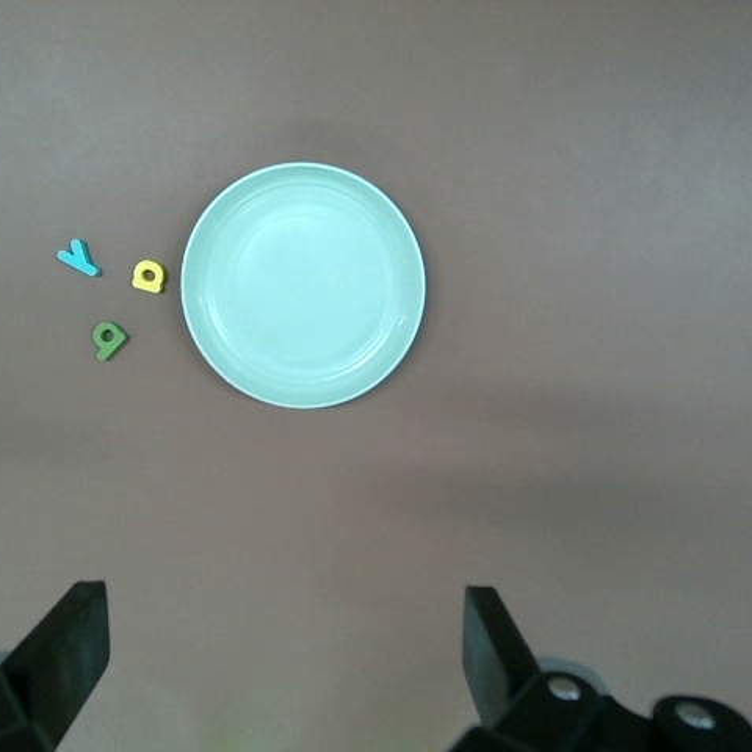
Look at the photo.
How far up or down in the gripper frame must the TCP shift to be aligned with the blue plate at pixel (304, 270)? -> Up: 11.0 cm
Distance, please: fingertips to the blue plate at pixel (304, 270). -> Around 37.8 cm
